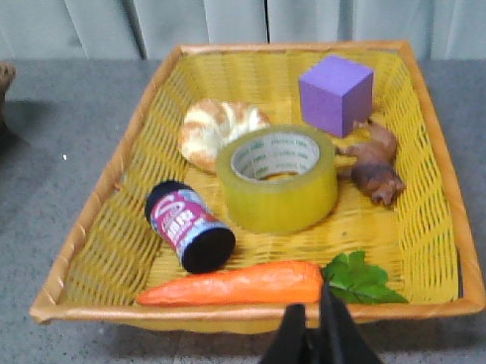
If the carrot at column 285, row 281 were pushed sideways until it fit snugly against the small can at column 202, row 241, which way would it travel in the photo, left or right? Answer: left
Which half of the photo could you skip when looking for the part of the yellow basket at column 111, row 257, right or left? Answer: right
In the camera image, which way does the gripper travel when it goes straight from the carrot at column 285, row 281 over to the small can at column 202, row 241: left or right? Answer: left
